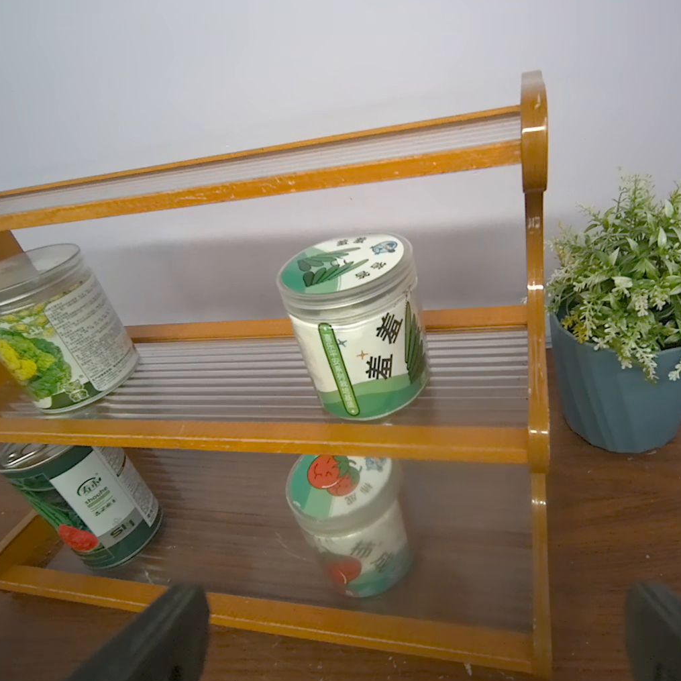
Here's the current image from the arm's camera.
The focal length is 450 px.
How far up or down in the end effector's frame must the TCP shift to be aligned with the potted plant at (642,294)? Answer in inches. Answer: It's 0.9 in down.
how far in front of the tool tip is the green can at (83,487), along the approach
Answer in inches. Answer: Roughly 8.5 in.
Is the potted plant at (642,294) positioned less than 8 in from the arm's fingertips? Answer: No.
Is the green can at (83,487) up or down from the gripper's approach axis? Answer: It's down in the gripper's frame.
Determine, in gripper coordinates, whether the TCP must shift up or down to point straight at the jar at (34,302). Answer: Move down.
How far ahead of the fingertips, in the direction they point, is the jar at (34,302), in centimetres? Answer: I'd say 23.6 cm.
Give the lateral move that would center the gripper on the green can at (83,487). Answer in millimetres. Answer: That's 257 mm to the left.
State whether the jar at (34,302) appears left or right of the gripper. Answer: Hmm, left.
